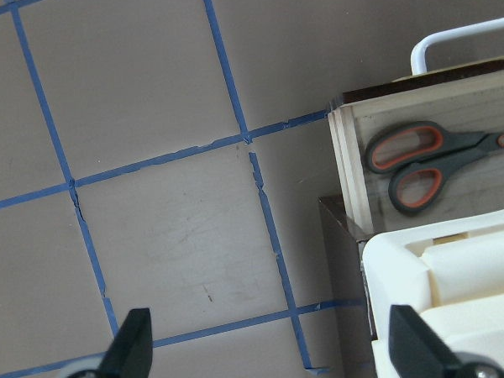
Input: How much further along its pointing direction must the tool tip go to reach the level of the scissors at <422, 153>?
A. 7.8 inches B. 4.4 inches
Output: A.
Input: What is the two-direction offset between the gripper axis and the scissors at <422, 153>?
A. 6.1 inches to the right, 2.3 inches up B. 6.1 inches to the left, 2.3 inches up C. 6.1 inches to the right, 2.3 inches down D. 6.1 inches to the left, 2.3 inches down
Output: A.
